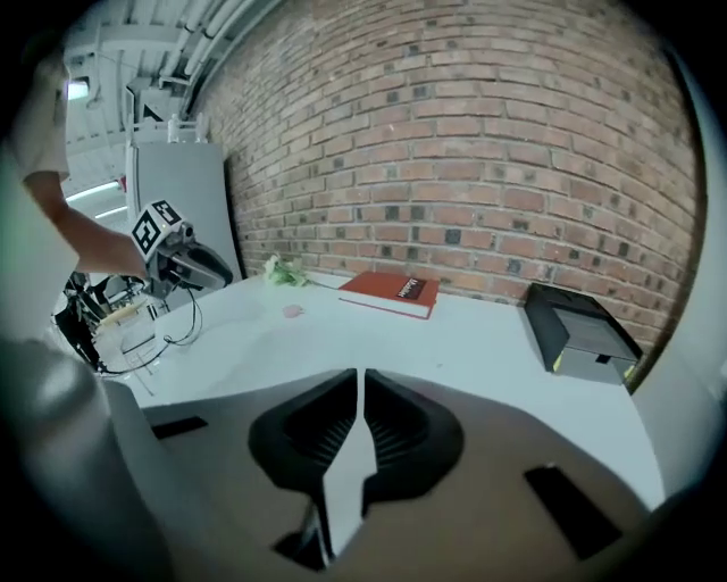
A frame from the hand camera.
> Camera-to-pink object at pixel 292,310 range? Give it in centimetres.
Depth: 43.3 centimeters.
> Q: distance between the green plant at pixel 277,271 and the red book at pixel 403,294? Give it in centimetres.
It comes to 44.4 centimeters.
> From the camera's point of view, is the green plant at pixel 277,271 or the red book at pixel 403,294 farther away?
That's the green plant.
